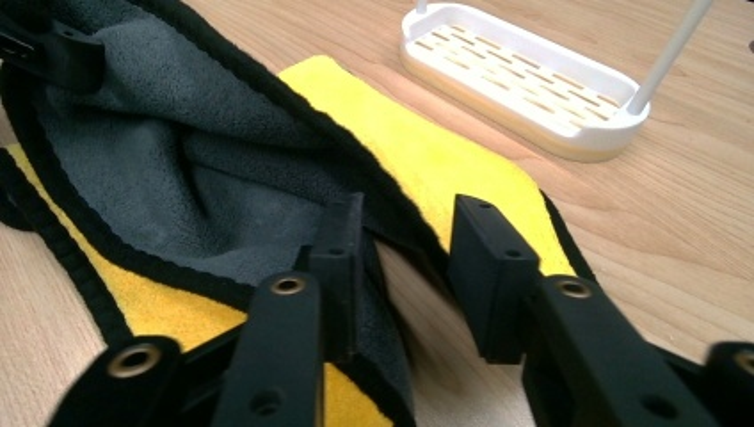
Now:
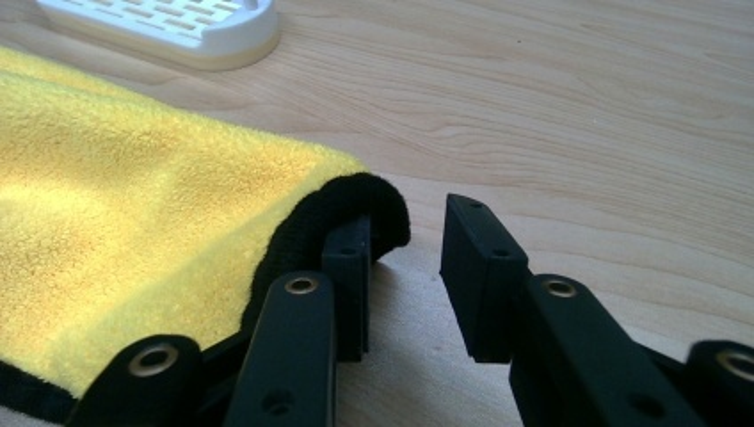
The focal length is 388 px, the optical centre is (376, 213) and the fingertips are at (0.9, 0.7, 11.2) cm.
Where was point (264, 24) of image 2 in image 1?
[636, 129]
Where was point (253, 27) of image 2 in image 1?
[629, 131]
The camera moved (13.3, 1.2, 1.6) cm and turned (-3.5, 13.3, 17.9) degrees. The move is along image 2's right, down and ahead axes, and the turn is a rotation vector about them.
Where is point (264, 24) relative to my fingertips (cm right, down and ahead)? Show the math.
In image 1: (636, 129)
Lens distortion: small
With the camera's turn undone = (636, 129) rotated by (3.5, -13.3, -17.9) degrees = (489, 58)
Shift in x = 489 − 264 = 225 px
Pixels from centre = 489 − 376 = 113 px
Depth = (focal length × move right − pixels from centre × move ahead) / shift = (388 × 13.3 − 113 × 1.6) / 225 = (5160.4 − 180.8) / 225 = 4979.6 / 225 = 22.1 cm
Right of the camera = (x − centre x) × depth / focal length = (264 − 376) × 22.1 / 388 = -6.4 cm
Down from the camera = (y − centre y) × depth / focal length = (24 − 213) × 22.1 / 388 = -10.8 cm
From the fingertips = (right, down, depth) − fingertips = (-6.4, -10.8, 22.1) − (0.9, 0.7, 11.2) = (-7.3, -11.5, 10.9) cm
If I closed now, would that point be between the fingertips? no
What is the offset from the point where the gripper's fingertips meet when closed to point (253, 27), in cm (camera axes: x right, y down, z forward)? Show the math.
In image 1: (629, 131)
Lens distortion: small
With the camera's turn undone = (629, 131) rotated by (3.5, -13.3, -17.9) degrees = (484, 61)
Shift in x = 484 − 253 = 231 px
Pixels from centre = 484 − 376 = 108 px
Depth = (focal length × move right − pixels from centre × move ahead) / shift = (388 × 13.3 − 108 × 1.6) / 231 = (5160.4 − 172.8) / 231 = 4987.6 / 231 = 21.6 cm
Right of the camera = (x − centre x) × depth / focal length = (253 − 376) × 21.6 / 388 = -6.8 cm
Down from the camera = (y − centre y) × depth / focal length = (27 − 213) × 21.6 / 388 = -10.4 cm
From the fingertips = (right, down, depth) − fingertips = (-6.8, -10.4, 21.6) − (0.9, 0.7, 11.2) = (-7.7, -11.1, 10.4) cm
If I closed now, would that point be between the fingertips? no
